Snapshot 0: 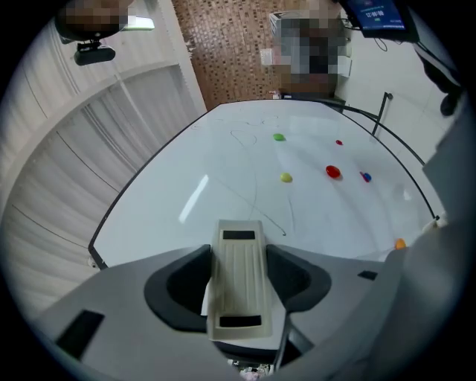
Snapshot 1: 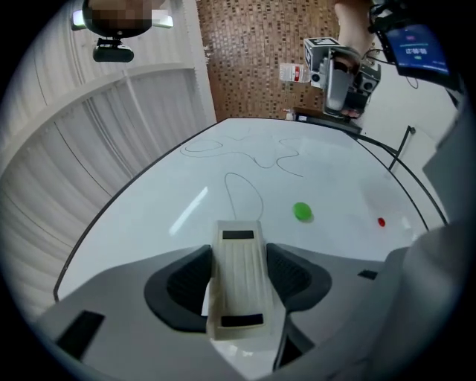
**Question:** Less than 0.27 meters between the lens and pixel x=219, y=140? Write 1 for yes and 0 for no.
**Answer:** 0

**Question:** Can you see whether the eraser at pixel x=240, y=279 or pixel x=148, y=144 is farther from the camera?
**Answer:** Pixel x=148, y=144 is deeper.

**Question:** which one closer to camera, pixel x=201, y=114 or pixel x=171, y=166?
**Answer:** The closer one is pixel x=171, y=166.

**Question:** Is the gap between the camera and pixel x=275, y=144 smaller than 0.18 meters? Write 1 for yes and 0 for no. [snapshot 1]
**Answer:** 0

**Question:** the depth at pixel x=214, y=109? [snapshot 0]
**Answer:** 0.749 meters.

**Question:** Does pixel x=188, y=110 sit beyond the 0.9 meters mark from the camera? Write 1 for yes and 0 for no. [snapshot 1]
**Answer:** 1

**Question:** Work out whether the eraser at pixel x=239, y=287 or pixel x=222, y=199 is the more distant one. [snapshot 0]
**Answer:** Probably pixel x=222, y=199.

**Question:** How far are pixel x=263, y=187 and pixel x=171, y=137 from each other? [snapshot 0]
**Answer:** Estimated: 2.318 meters.

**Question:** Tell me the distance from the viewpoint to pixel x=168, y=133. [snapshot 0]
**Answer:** About 1.768 meters.

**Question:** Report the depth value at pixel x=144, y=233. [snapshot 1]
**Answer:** About 0.163 meters from the camera.

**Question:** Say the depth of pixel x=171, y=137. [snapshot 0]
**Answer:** Somewhere near 1.853 meters.

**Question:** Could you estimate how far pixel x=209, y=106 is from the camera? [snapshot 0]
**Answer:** 2.026 meters from the camera.

